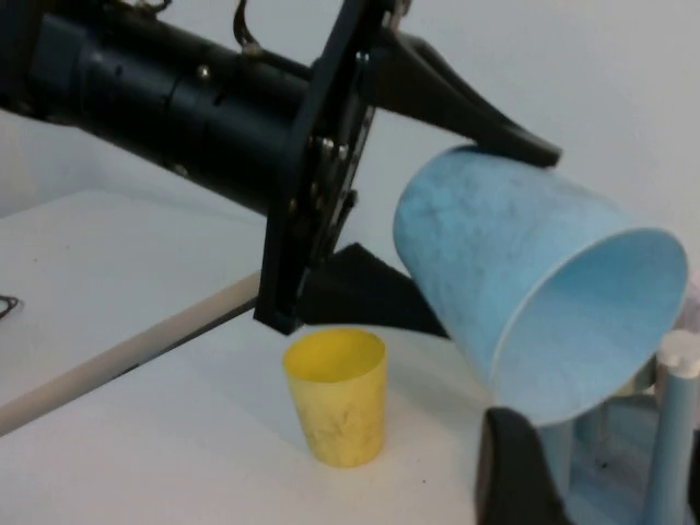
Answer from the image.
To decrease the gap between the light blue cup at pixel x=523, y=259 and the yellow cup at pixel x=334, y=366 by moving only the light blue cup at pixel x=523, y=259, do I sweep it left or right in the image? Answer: left
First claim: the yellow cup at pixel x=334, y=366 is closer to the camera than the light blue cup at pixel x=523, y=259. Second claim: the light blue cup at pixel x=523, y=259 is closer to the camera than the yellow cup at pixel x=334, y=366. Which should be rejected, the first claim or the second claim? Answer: the first claim
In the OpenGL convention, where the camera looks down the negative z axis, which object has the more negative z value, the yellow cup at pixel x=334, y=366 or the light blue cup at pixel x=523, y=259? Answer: the yellow cup
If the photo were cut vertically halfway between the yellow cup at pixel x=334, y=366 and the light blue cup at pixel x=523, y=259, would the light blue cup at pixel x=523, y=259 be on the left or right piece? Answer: right
